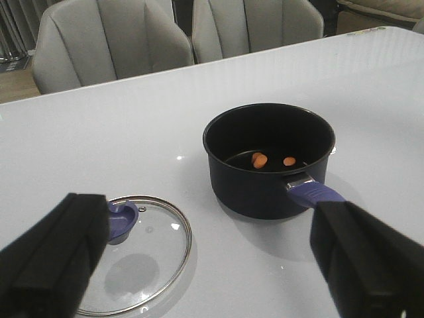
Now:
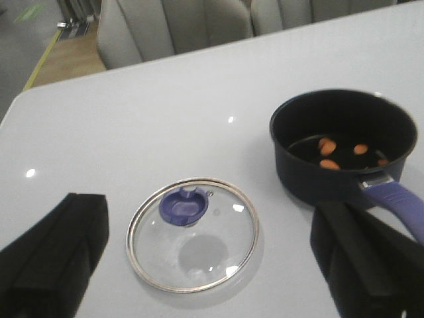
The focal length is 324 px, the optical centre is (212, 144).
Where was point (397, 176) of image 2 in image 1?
[320, 181]
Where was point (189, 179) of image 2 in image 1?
[123, 197]
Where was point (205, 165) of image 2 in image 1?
[140, 183]
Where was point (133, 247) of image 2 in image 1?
hidden
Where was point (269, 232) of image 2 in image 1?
[202, 245]
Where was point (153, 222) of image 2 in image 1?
hidden
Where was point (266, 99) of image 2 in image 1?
[204, 119]
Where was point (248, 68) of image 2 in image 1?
[188, 91]
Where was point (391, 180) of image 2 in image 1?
[312, 180]
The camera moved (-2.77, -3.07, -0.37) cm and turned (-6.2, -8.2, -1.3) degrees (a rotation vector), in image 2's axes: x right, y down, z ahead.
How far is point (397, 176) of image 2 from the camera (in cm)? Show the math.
In image 1: (320, 181)
Lens distortion: small
Corrected for the turn = (320, 181) rotated by (6.2, 8.2, 1.3) degrees = (373, 150)
Disparity in y = 150 − 176 = -26 px
Pixels from centre = 150 − 144 = 6 px
Depth = (focal length × move down − pixels from centre × move ahead) / disparity = (324 × (-3.07) − 6 × (-0.37)) / (-26) = (-994.68 − (-2.22)) / (-26) = -992.46 / (-26) = 38.2 cm
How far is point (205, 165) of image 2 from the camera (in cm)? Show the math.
In image 1: (140, 183)
Lens distortion: small
Corrected for the turn = (140, 183) rotated by (6.2, 8.2, 1.3) degrees = (187, 146)
Disparity in y = 146 − 165 = -19 px
Pixels from centre = 146 − 144 = 2 px
Depth = (focal length × move down − pixels from centre × move ahead) / disparity = (324 × (-3.07) − 2 × (-0.37)) / (-19) = (-994.68 − (-0.74)) / (-19) = -993.94 / (-19) = 52.3 cm
